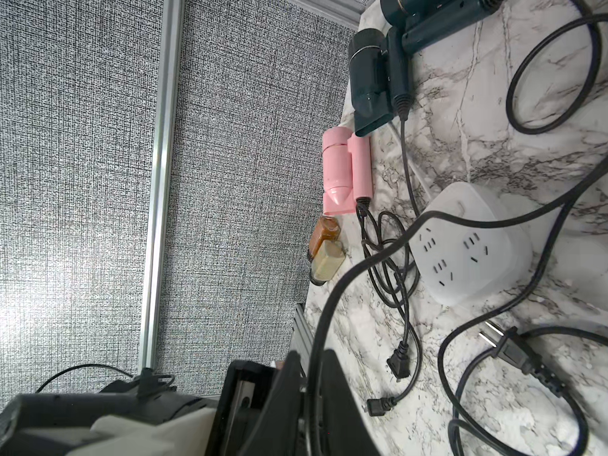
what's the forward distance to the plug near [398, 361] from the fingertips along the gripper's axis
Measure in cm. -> Around 15.5 cm to go.
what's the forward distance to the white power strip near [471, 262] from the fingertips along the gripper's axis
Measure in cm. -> Around 13.2 cm to go.
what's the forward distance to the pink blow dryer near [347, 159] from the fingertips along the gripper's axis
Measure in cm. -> Around 41.6 cm to go.
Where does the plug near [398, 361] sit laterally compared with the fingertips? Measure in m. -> It's 0.109 m to the right.
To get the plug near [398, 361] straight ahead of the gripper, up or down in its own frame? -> Shift down.
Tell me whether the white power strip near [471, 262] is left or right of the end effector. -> Right, no doubt.
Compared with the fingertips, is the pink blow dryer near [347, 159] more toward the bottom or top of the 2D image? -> The pink blow dryer near [347, 159] is closer to the top edge than the fingertips.
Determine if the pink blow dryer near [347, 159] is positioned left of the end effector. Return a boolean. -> False
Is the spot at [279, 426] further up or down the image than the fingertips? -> In the image, the spot at [279, 426] appears further down.
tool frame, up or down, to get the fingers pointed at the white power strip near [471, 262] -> You'd move down.
